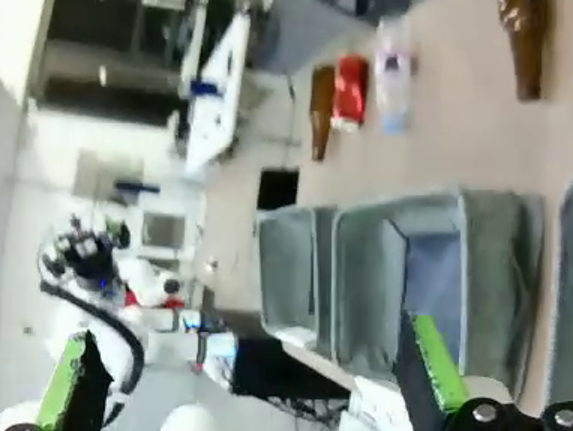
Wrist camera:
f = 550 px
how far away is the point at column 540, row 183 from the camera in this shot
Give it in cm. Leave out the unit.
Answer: 46.3
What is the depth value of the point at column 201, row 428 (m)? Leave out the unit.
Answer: 0.904
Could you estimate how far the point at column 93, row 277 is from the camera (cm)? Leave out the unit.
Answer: 89.0
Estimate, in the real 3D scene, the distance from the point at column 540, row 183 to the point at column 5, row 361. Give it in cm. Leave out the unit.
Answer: 518.0
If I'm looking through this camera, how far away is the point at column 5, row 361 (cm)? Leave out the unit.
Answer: 455.2
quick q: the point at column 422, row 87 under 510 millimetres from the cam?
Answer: No.
